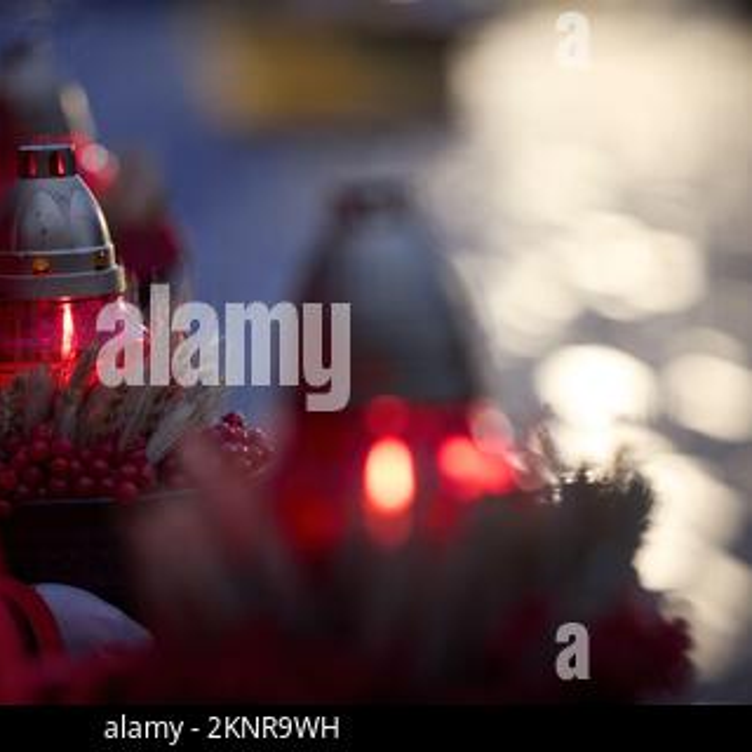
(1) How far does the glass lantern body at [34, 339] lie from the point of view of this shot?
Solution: The glass lantern body at [34, 339] has a depth from the camera of 1.865 meters.
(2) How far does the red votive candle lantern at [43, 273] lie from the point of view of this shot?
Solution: The red votive candle lantern at [43, 273] has a depth from the camera of 1.846 meters.
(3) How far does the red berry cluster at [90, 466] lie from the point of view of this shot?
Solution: The red berry cluster at [90, 466] has a depth from the camera of 1.784 meters.
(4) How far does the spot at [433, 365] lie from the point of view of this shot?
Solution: The spot at [433, 365] has a depth from the camera of 1.502 meters.
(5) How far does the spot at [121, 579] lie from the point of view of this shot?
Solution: The spot at [121, 579] has a depth from the camera of 1.755 meters.
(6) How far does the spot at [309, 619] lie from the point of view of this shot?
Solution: The spot at [309, 619] has a depth from the camera of 1.469 meters.
